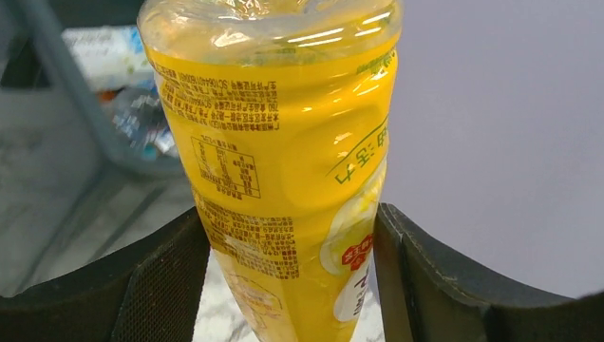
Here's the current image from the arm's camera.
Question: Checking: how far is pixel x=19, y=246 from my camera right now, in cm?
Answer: 30.9cm

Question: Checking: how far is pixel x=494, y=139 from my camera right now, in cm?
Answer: 72.6cm

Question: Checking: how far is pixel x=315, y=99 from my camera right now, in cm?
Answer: 9.1cm

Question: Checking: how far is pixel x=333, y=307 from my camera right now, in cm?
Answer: 14.8cm

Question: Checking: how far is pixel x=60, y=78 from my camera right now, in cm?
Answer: 20.0cm

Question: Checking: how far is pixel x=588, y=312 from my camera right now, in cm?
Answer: 4.0cm

